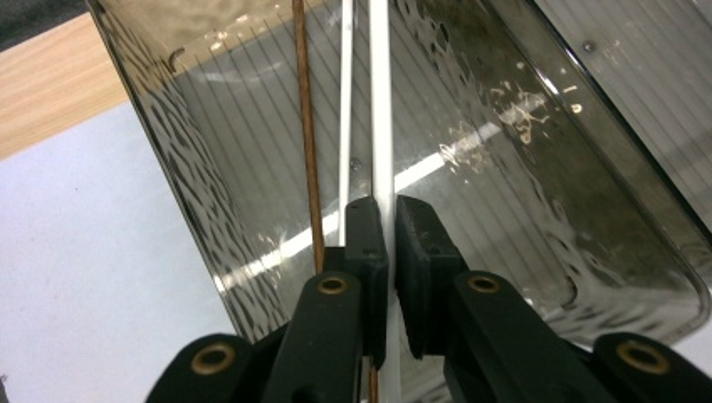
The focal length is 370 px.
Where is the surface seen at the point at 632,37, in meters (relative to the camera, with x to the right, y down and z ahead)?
(0.175, -0.104, 0.229)

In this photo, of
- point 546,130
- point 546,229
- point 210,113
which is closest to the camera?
point 546,130

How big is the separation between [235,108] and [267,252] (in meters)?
0.093

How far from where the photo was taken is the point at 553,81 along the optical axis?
0.155 meters

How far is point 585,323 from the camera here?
182 mm

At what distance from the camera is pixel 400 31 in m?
0.234

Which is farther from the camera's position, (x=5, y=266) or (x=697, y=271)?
(x=5, y=266)

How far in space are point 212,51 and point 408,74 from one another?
0.423ft

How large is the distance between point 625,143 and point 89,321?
28.0 centimetres

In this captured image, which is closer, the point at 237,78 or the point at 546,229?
the point at 546,229

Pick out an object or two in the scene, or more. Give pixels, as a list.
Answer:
- white chopstick (380, 126)

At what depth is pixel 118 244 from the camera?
0.704 feet

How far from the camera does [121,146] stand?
22.7cm

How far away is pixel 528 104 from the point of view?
17.2 cm

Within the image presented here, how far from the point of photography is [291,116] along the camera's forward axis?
8.90 inches

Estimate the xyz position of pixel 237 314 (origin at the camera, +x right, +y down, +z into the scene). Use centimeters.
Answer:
(-4.1, 3.9, 12.5)

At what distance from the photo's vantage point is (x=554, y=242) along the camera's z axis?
0.201 m

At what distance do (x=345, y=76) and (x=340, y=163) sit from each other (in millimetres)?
54
